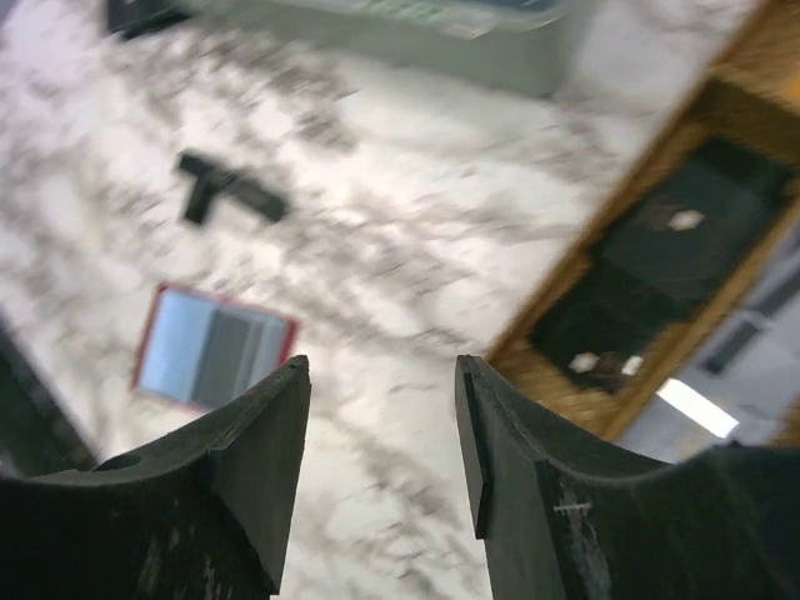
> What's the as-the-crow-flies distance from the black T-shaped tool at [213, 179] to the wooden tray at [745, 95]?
39.3cm.
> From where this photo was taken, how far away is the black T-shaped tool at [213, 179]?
42.9cm.
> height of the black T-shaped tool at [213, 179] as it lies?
2.9cm.
